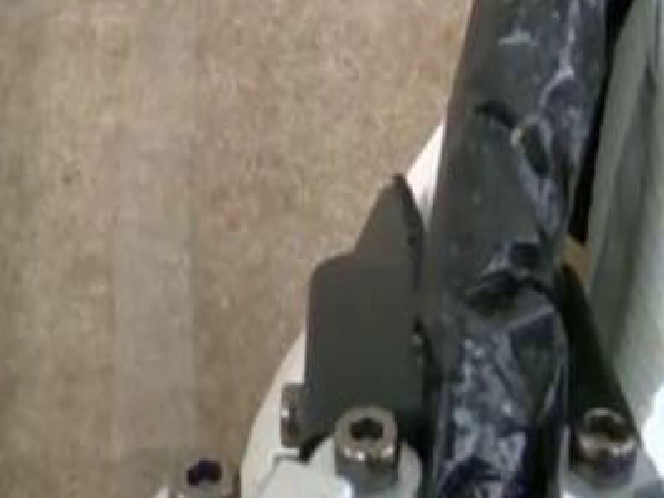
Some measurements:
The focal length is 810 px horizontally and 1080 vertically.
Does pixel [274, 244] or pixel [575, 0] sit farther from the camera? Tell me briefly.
Farther: pixel [274, 244]
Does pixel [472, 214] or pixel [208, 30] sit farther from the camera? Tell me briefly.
Farther: pixel [208, 30]
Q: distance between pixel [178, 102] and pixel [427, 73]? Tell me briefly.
Approximately 183 millimetres.
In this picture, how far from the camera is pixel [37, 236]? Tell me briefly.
Somewhere near 530 millimetres.
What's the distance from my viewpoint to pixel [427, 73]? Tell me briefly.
Somewhere near 608 millimetres.
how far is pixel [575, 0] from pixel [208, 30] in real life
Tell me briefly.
521 millimetres
